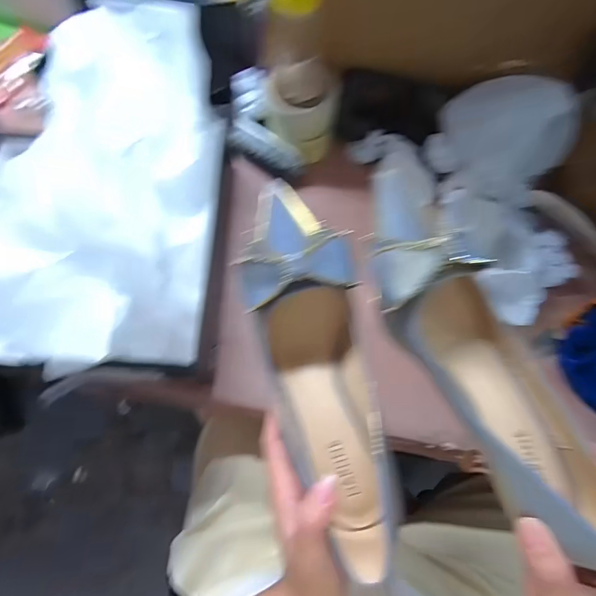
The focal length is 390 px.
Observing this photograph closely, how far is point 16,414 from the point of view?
103.8 centimetres

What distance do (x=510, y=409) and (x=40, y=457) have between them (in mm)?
1196

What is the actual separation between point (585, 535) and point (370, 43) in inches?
20.14

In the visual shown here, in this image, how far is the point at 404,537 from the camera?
406 mm

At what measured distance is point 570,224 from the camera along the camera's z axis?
462 mm

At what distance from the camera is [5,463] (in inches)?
40.10

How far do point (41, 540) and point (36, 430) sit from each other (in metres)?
0.27

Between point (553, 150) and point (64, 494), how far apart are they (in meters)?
1.25

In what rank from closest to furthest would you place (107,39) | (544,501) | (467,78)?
(544,501)
(107,39)
(467,78)

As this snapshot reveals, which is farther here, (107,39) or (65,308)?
(107,39)

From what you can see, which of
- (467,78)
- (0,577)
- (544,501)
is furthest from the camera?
(0,577)

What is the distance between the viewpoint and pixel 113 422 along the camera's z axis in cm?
102.9

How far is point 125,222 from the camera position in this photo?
0.35 m

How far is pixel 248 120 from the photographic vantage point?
1.711ft

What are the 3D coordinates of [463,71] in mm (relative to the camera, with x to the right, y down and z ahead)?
(194, -266, 477)

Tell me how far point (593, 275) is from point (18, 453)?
131.0 cm

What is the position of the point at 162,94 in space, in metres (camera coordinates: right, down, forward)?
(-0.131, -0.196, 0.384)

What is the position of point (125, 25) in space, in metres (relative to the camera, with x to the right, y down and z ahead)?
(-0.163, -0.258, 0.376)

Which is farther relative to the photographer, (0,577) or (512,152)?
(0,577)

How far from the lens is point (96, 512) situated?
3.253 ft

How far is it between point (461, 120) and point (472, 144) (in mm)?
30

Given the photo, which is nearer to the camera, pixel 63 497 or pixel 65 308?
pixel 65 308

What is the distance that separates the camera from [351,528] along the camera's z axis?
0.850ft
